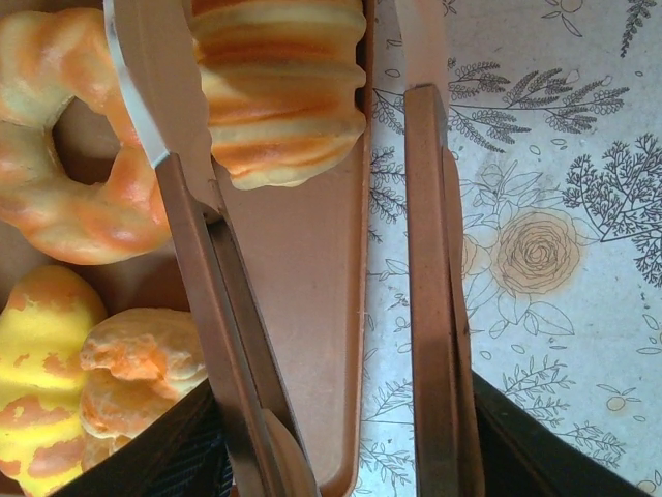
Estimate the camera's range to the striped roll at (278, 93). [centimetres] 13.8
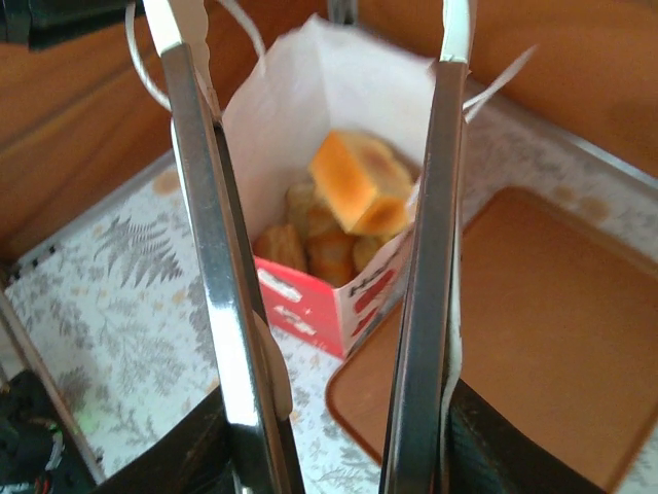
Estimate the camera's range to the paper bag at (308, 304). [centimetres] 29.4
